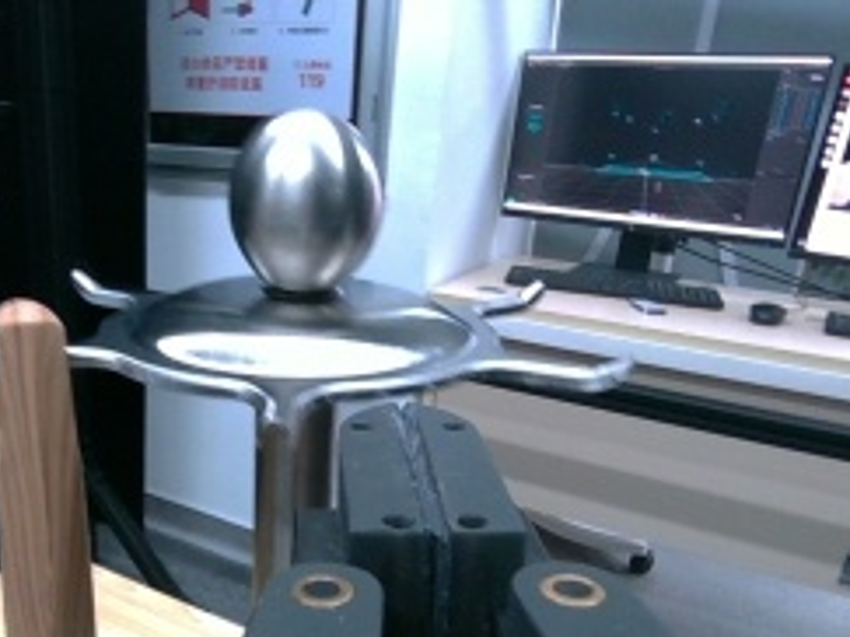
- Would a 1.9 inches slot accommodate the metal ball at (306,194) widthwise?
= Yes.
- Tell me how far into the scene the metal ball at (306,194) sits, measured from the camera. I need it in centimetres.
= 14.4
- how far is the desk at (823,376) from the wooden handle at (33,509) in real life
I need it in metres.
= 1.309
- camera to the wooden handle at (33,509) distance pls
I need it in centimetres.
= 15.9
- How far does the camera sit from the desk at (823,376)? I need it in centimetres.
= 117.6
